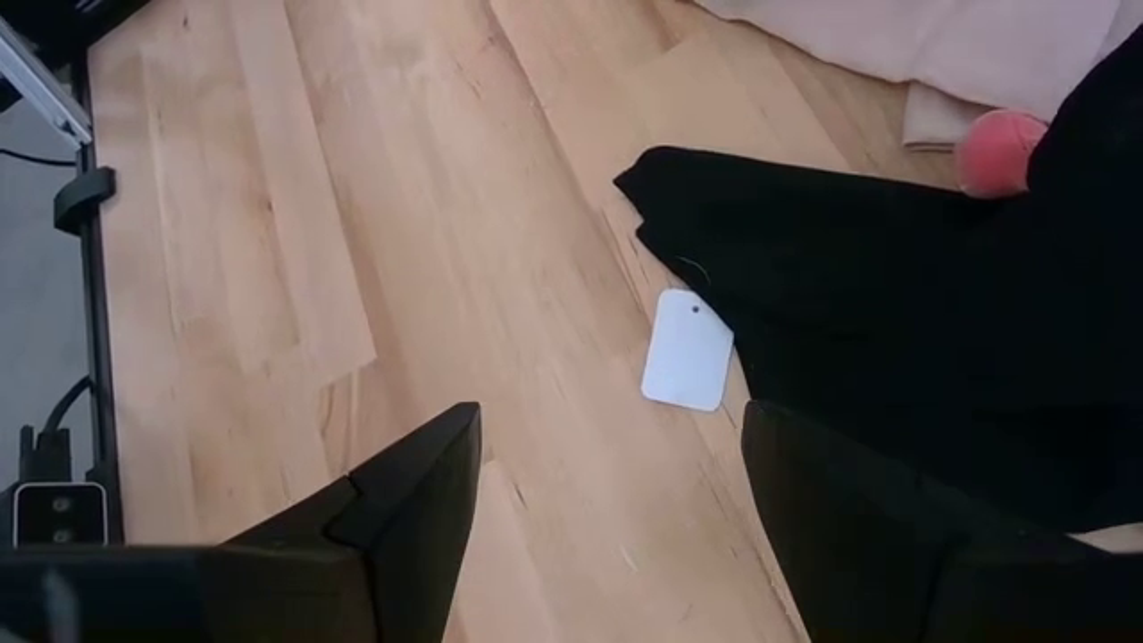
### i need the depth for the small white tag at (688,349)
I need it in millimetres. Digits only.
262

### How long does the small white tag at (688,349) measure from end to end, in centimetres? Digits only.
5.0

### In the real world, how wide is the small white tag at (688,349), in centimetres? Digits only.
3.6

